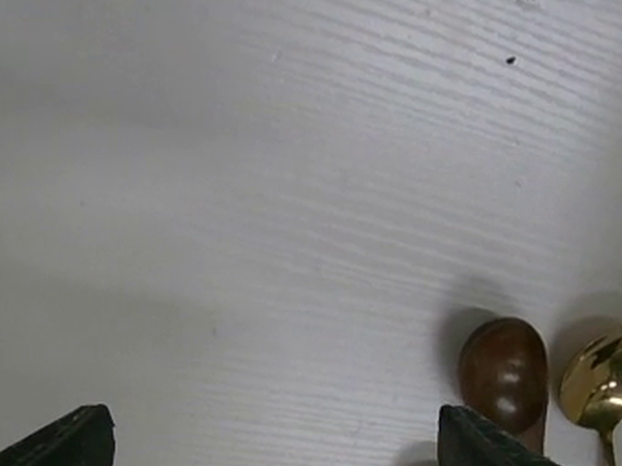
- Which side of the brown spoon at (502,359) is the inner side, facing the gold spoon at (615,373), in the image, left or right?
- right
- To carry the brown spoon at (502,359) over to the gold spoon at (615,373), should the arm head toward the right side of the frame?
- yes
